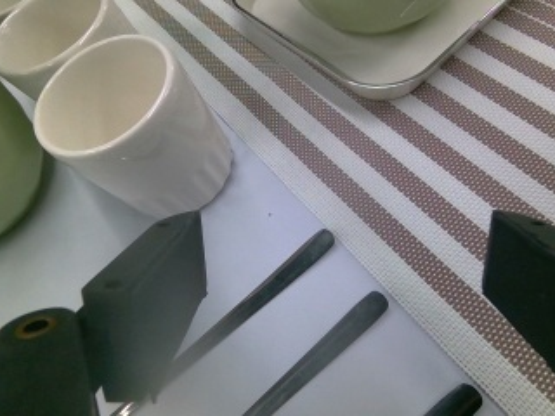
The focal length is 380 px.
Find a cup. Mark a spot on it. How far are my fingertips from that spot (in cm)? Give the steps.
Where the fingertips would meet: at (341, 228), depth ≈ 11.2 cm
Cup: at (155, 160), depth ≈ 15.2 cm
Forward = object depth - fingertip depth = 15.2 - 11.2 = 4.0 cm
Right of the fingertips ≈ -7.2 cm
Down from the fingertips ≈ -2.5 cm
Distance = sqrt(forward^2 + right^2 + down^2) = sqrt(4.0^2 + (-7.2)^2 + (-2.5)^2) = 8.6 cm
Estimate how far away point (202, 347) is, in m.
0.167
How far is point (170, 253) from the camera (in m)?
0.066
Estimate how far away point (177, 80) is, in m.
0.148
